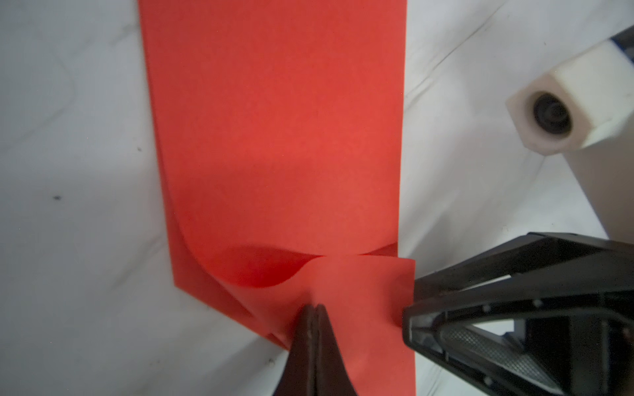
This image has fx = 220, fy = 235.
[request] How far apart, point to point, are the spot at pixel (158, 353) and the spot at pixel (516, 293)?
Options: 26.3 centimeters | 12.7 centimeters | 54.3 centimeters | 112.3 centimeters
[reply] 12.7 centimeters
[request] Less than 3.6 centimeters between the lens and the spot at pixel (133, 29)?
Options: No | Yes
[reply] No
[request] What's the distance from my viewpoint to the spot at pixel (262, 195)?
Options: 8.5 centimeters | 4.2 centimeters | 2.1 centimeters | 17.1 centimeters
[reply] 8.5 centimeters
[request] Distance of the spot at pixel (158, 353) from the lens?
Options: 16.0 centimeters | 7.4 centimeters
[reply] 7.4 centimeters
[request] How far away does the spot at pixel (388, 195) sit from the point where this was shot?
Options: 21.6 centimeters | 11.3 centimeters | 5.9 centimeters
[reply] 11.3 centimeters
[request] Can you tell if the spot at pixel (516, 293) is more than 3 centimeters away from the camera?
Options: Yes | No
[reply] Yes
